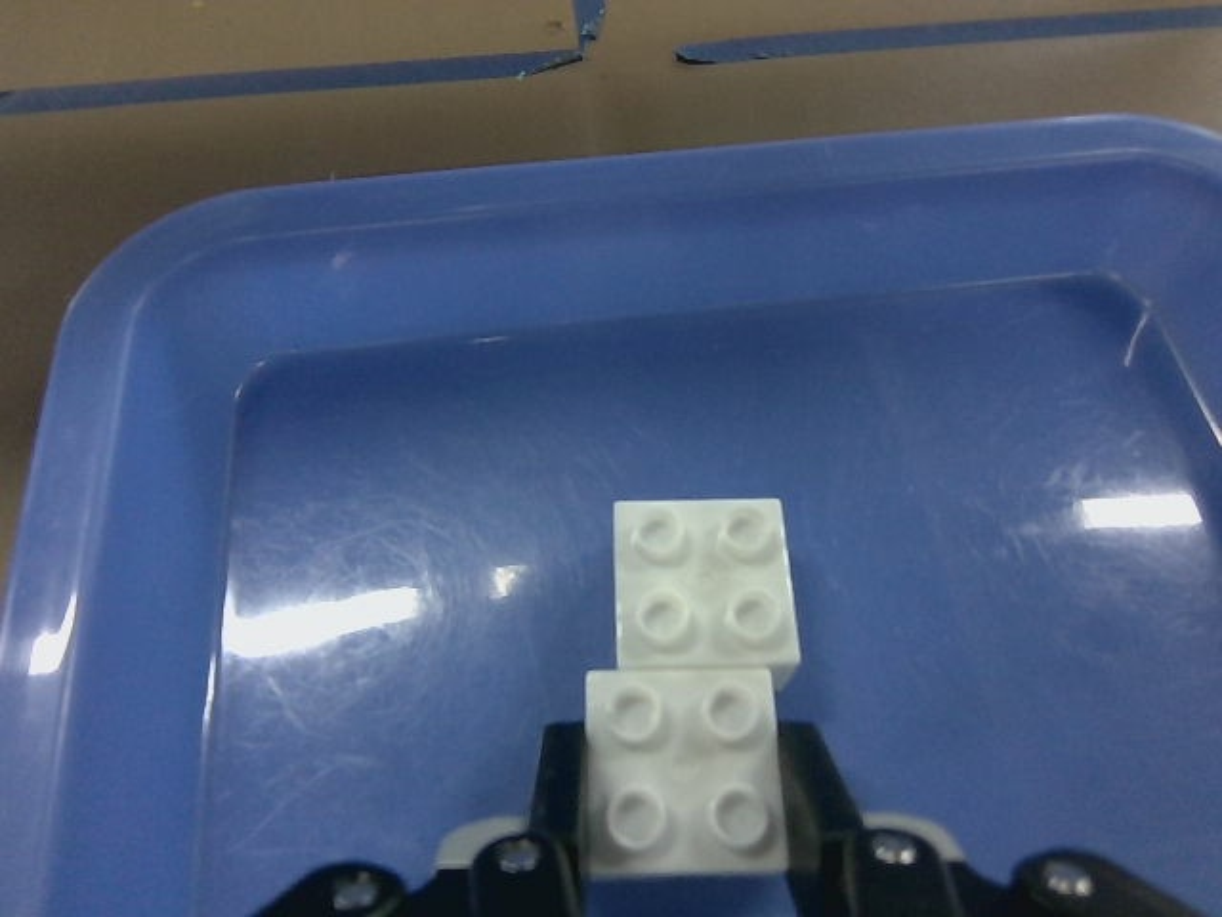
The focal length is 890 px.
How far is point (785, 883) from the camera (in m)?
0.153
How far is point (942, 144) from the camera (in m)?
0.199
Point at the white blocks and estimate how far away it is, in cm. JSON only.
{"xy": [699, 583], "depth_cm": 15.9}
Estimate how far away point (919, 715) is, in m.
0.167
